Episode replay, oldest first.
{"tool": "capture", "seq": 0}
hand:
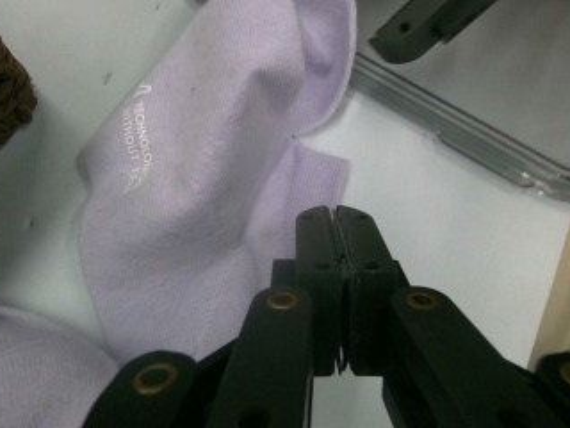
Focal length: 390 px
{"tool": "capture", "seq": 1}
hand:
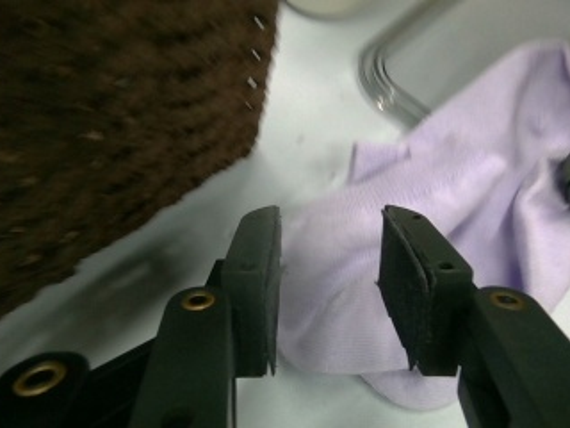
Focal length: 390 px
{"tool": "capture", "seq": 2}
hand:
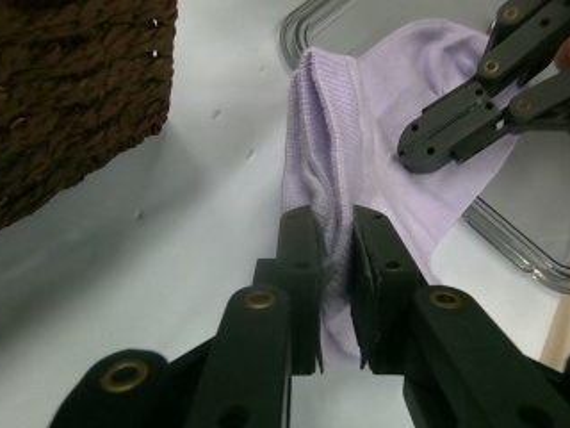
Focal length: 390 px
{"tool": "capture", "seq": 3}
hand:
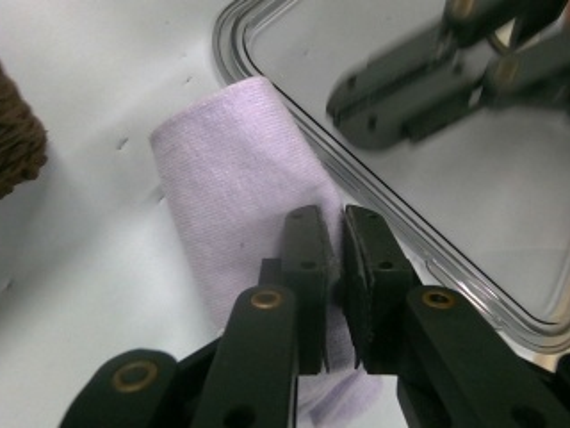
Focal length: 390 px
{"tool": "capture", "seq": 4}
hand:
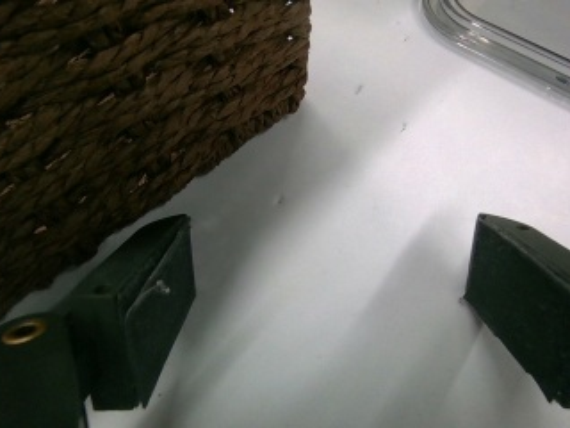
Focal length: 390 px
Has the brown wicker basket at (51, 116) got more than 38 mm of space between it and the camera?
Yes.
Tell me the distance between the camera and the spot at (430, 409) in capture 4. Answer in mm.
Approximately 88 mm.
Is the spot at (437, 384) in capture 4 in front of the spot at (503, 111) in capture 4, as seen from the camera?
Yes.
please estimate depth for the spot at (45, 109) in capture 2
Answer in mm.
Close to 100 mm.
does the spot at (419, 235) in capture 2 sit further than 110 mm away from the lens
Yes.
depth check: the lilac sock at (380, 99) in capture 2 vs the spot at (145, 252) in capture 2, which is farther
The lilac sock at (380, 99) in capture 2.
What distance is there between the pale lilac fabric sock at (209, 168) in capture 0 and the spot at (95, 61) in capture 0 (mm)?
Around 66 mm.
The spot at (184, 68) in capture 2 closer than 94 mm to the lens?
No.
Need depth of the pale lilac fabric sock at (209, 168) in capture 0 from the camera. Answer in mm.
The camera is 108 mm from the pale lilac fabric sock at (209, 168) in capture 0.
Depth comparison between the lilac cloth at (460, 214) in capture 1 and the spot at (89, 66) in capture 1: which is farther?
The lilac cloth at (460, 214) in capture 1 is farther.
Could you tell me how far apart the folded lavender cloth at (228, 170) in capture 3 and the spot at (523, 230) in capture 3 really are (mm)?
About 150 mm.
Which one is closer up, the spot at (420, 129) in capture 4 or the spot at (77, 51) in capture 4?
The spot at (77, 51) in capture 4 is closest.
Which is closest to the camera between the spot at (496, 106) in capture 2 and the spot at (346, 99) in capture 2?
The spot at (346, 99) in capture 2.
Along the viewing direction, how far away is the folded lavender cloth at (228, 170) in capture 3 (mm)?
Roughly 88 mm from the viewpoint.
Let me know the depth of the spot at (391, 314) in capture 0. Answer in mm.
Roughly 68 mm from the viewpoint.
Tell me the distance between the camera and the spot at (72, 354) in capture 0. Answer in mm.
Somewhere near 109 mm.
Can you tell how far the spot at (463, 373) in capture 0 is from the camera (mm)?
About 51 mm.
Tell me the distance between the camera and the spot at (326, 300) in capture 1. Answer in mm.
That's 117 mm.
